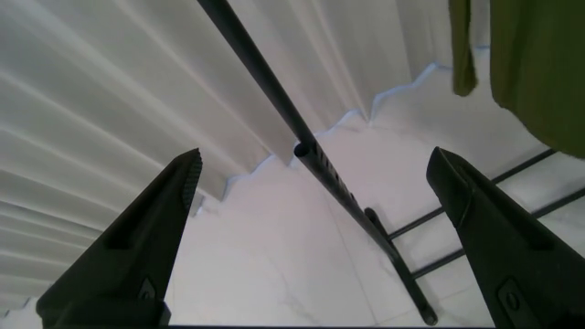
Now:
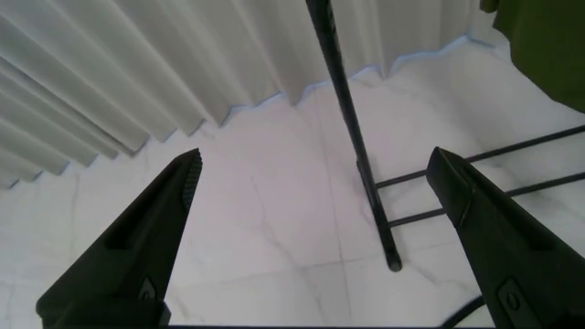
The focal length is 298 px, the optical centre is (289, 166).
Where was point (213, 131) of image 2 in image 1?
[215, 205]
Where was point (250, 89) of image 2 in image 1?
[242, 159]
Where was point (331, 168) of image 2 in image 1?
[340, 225]
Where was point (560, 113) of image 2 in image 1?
hidden
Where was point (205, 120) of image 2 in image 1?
[204, 197]
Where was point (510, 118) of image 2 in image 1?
[499, 141]
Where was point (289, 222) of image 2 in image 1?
[314, 291]
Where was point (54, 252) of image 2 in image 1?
out of view
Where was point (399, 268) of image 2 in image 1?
[435, 321]
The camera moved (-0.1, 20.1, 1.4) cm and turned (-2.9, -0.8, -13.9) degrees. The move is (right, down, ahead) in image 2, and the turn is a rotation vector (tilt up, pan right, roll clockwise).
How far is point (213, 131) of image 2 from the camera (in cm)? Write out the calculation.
In image 1: (215, 205)
Lens distortion: small
Without the rotation = (215, 205) rotated by (2.9, 0.8, 13.9) degrees = (214, 172)
Parallax in y = 172 - 131 = 41 px
Pixels from centre = 172 - 166 = 6 px
Depth = (focal length × move down - pixels from centre × move ahead) / parallax = (298 × 20.1 - 6 × 1.4) / 41 = (5989.8 - 8.4) / 41 = 5981.4 / 41 = 145.9 cm
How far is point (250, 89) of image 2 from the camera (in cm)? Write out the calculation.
In image 1: (242, 159)
Lens distortion: small
Without the rotation = (242, 159) rotated by (2.9, 0.8, 13.9) degrees = (251, 133)
Parallax in y = 133 - 89 = 44 px
Pixels from centre = 133 - 166 = -33 px
Depth = (focal length × move down - pixels from centre × move ahead) / parallax = (298 × 20.1 - (-33) × 1.4) / 44 = (5989.8 - (-46.2)) / 44 = 6036 / 44 = 137.2 cm
